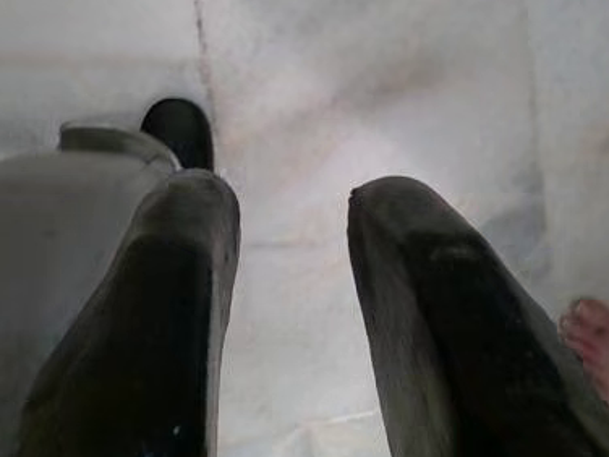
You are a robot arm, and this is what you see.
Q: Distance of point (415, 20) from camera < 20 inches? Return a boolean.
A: false
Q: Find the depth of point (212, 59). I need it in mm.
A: 619 millimeters.
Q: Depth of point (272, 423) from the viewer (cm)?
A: Depth: 70.5 centimeters.
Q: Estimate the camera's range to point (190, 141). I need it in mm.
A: Looks like 606 millimeters.
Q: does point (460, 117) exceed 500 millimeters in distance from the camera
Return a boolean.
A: true
